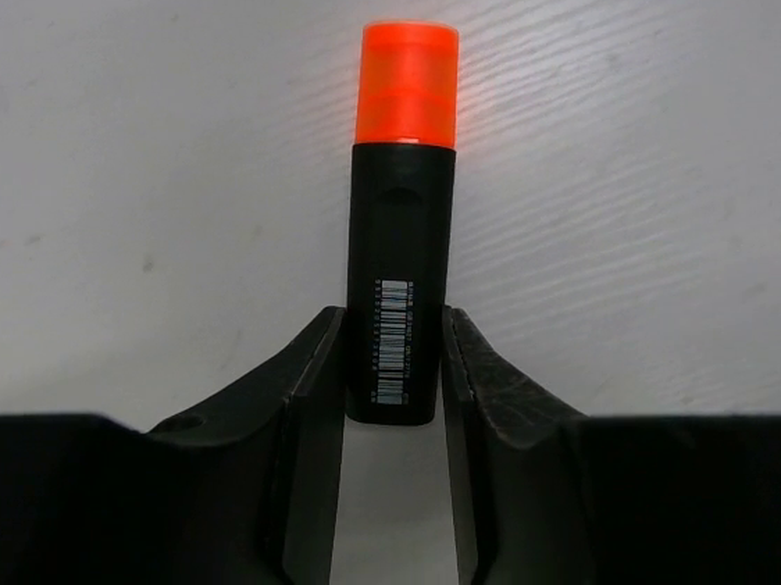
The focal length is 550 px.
(1) Length of the orange-capped marker at (405, 157) (longest side)? Round it.
Solution: 0.10 m
(2) Does the orange-capped marker at (405, 157) measure wider than 0.01 m across?
Solution: yep
